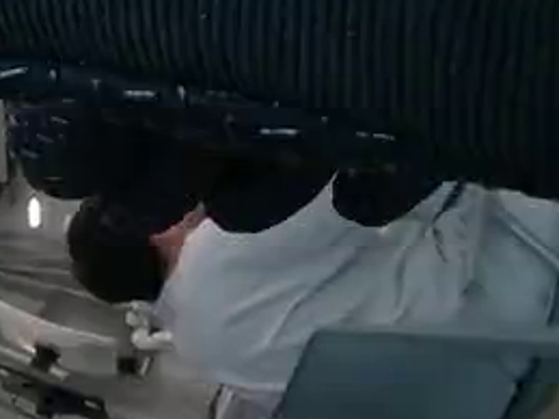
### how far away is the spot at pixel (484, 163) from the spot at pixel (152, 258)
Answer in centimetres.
123.1 centimetres or so.

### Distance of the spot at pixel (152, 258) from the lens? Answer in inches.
About 50.7 inches from the camera.

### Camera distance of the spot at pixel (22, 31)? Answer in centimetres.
Depth: 7.9 centimetres.

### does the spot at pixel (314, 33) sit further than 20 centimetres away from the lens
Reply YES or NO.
NO

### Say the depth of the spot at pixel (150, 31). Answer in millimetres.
It's roughly 77 millimetres from the lens.

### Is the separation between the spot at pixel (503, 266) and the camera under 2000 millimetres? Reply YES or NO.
YES

